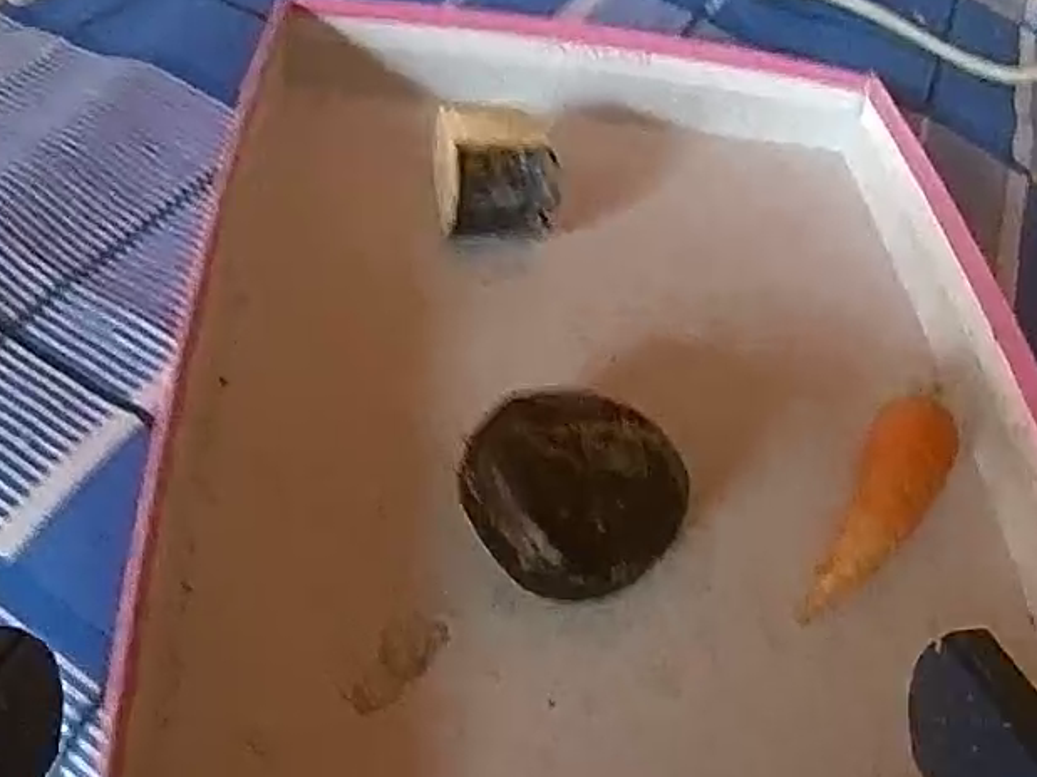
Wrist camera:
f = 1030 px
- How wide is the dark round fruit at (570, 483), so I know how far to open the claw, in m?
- My estimate is 0.041 metres.
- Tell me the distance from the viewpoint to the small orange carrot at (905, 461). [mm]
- Maybe 209 millimetres.
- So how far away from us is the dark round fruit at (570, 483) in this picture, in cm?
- The dark round fruit at (570, 483) sits about 18.4 centimetres away.
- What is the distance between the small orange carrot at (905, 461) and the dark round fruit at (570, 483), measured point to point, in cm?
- roughly 8.0 centimetres
